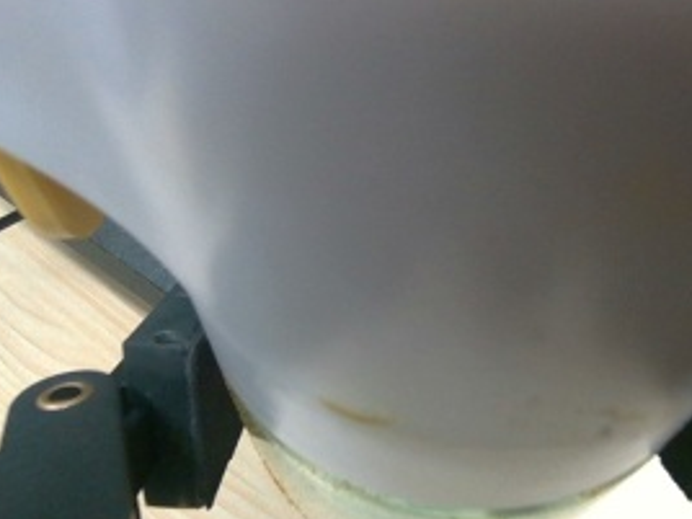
* **depth at point (x=55, y=396) (centimeters):** 7.1
* **measured depth of point (x=130, y=375) (centimeters):** 7.7
* **point (x=109, y=347) depth estimate (centimeters):** 45.4
* **point (x=171, y=357) z distance from camera (centimeters):** 7.5
* **point (x=153, y=360) / point (x=171, y=414) distance (centimeters):** 0.8
* **point (x=171, y=414) z distance from camera (centimeters):** 7.7
